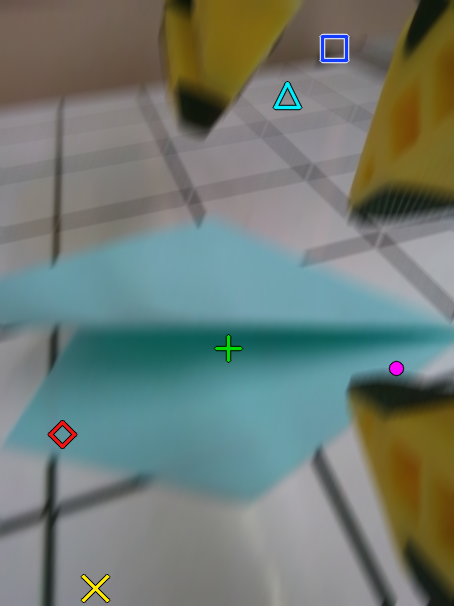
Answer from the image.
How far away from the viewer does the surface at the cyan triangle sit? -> around 44.4 cm
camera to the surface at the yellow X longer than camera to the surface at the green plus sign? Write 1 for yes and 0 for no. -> 0
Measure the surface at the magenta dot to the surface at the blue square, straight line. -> around 60.5 cm
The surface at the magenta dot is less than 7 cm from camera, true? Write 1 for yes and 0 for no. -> 0
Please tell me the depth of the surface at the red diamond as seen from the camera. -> around 15.6 cm
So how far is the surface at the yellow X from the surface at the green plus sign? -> around 10.4 cm
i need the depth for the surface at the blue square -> around 58.4 cm
